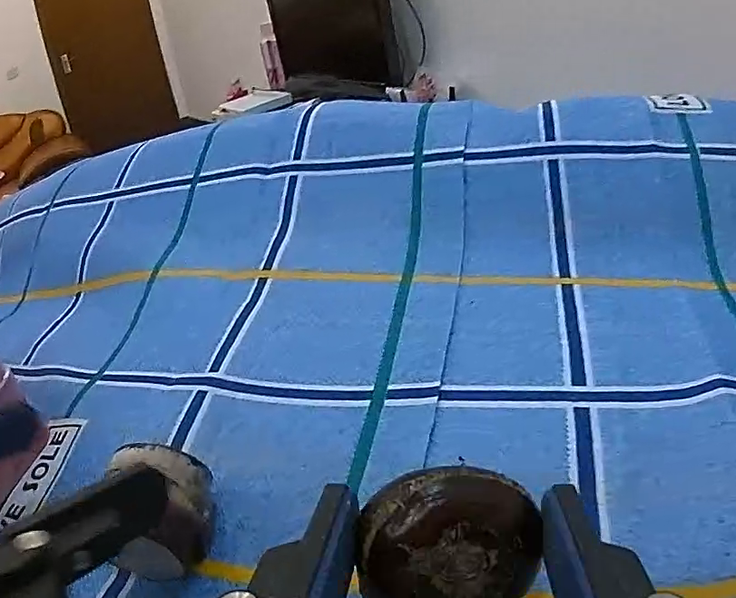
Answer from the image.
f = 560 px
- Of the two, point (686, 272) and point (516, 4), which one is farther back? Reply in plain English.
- Point (516, 4) is further away.
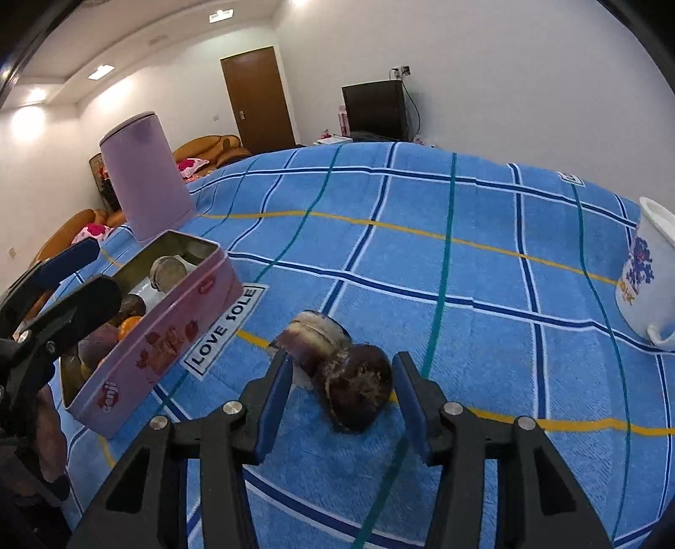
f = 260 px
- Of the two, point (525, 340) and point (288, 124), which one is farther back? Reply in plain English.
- Point (288, 124) is further away.
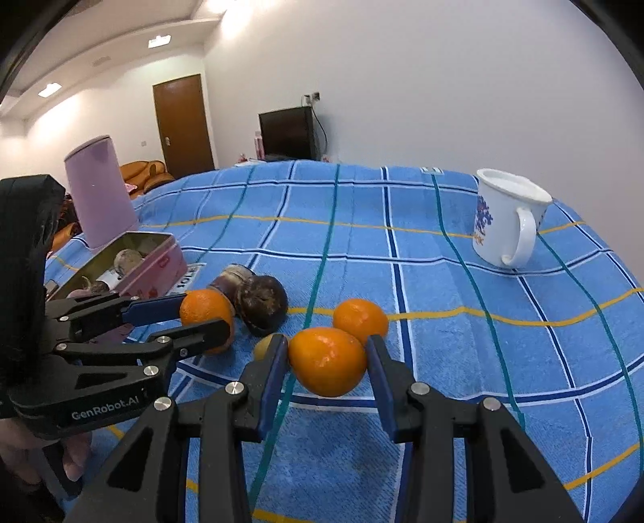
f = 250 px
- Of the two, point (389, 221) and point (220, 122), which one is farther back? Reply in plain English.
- Point (220, 122) is further away.
